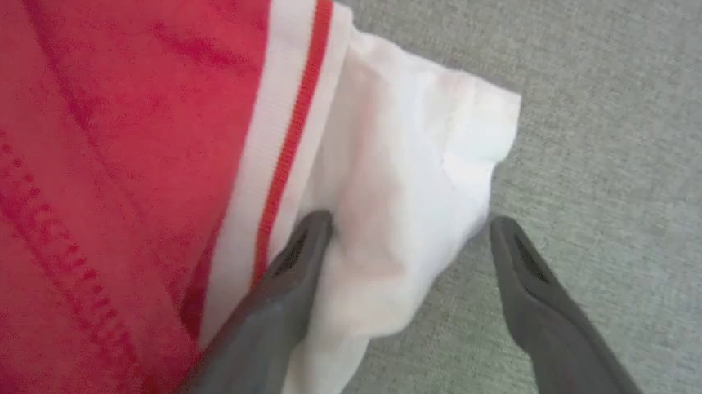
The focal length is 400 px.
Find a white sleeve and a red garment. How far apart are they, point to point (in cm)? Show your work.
White sleeve: pixel (421, 126), depth ≈ 9.2 cm
Red garment: pixel (69, 40), depth ≈ 7.4 cm
Difference across the image ≈ 7.0 cm
Depth difference = 9.2 - 7.4 = 1.8 cm
Straight-line distance = √(difference across the image² + depth difference²) = √(7.0² + 1.8²) = 7.2 cm
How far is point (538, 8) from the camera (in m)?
0.104
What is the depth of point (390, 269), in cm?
8.9
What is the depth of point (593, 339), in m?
0.069
